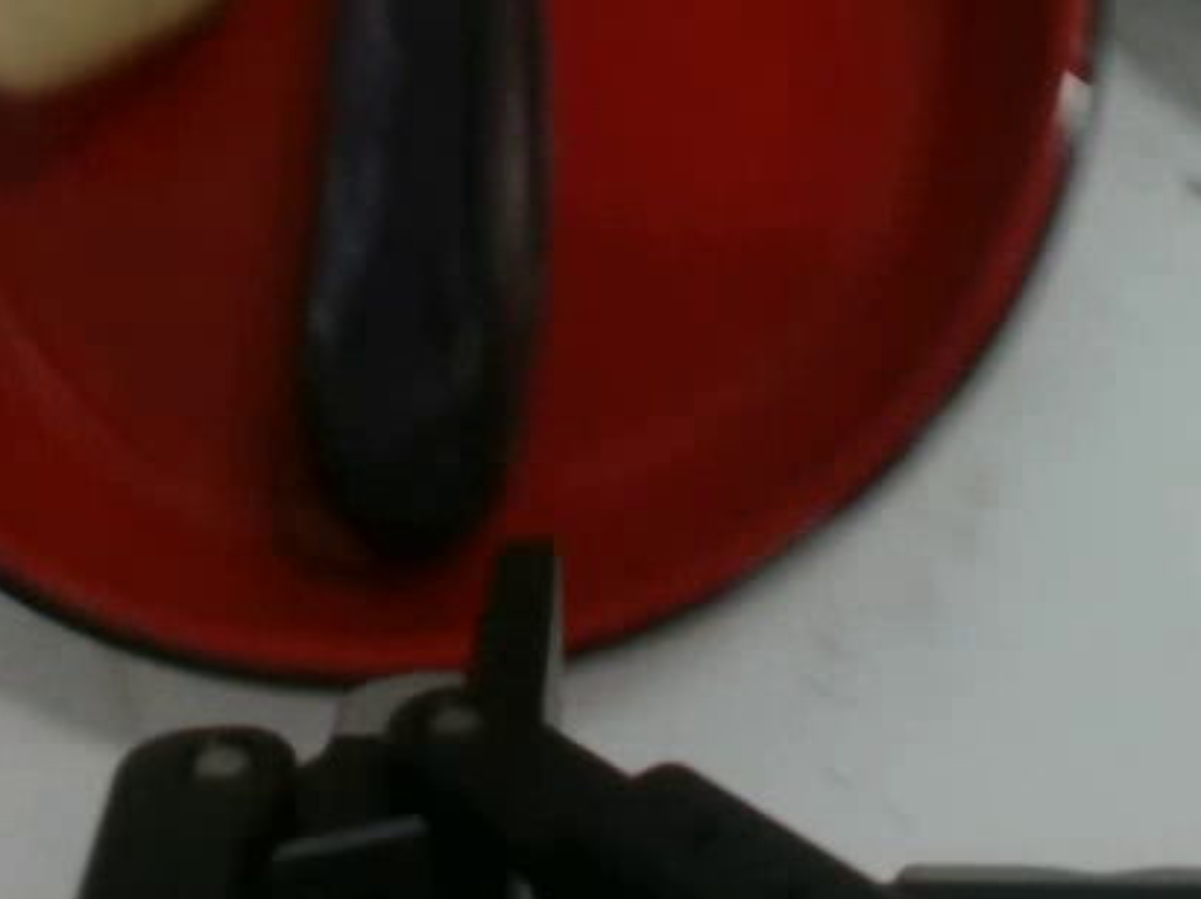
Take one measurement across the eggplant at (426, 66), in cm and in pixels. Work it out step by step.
Actual span ≈ 3.7 cm
Opposite edges: (333, 60), (546, 75)
Span in the image = √((546 − 333)² + (75 − 60)²) = 214 px
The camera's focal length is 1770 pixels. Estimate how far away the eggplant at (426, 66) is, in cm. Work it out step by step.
Depth = focal length × actual span ÷ span in the image = 1770 × 3.7 ÷ 214 = 30.6 cm
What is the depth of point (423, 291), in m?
0.294
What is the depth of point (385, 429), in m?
0.293
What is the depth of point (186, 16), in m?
0.326
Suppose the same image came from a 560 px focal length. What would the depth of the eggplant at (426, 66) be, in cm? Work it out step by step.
Depth = focal length × actual span ÷ span in the image = 560 × 3.7 ÷ 214 = 9.7 cm
